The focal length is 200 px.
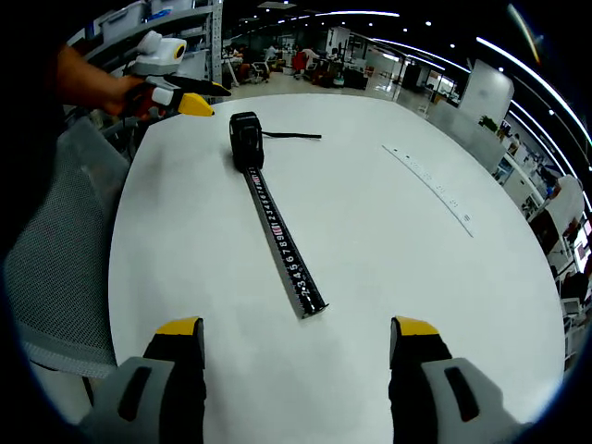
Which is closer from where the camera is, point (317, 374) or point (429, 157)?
point (317, 374)

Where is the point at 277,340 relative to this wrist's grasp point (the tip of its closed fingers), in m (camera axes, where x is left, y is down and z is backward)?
(0.024, 0.044, -0.036)

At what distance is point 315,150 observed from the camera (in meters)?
0.359

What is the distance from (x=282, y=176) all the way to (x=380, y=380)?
305 millimetres

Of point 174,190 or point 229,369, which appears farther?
point 174,190

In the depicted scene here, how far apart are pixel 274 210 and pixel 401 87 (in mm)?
6008

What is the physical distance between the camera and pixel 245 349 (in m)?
0.152

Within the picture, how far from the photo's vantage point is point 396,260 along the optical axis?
8.88 inches

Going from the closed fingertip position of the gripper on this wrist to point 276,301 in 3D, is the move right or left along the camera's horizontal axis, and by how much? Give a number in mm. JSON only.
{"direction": "left", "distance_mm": 26}

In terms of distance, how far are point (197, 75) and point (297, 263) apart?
4.342ft

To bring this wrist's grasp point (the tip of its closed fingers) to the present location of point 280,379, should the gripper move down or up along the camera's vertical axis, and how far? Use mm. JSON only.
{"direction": "down", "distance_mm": 75}

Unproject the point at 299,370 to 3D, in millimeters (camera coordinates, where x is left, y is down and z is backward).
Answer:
(-1, 130, -145)

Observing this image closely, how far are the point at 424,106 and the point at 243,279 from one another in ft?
19.067

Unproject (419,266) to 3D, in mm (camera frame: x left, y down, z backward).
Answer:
(-163, 51, -222)

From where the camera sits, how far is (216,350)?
0.147 meters

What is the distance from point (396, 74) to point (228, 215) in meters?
6.157

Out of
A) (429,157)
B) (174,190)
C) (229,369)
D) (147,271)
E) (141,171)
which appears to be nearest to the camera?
(229,369)

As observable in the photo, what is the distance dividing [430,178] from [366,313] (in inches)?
13.85

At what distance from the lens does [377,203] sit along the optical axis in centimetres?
28.5

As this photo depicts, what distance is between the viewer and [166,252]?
0.200m

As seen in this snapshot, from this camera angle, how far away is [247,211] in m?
0.251

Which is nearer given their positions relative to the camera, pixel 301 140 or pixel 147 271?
pixel 147 271

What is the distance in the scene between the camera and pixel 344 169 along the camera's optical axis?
1.077 ft

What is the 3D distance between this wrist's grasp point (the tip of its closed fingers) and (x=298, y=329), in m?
0.056

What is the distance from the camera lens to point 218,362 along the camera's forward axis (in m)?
0.140

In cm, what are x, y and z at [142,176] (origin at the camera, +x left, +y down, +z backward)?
(30.5, -10.3, -28.4)

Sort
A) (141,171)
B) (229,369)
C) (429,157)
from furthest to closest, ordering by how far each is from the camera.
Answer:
1. (429,157)
2. (141,171)
3. (229,369)
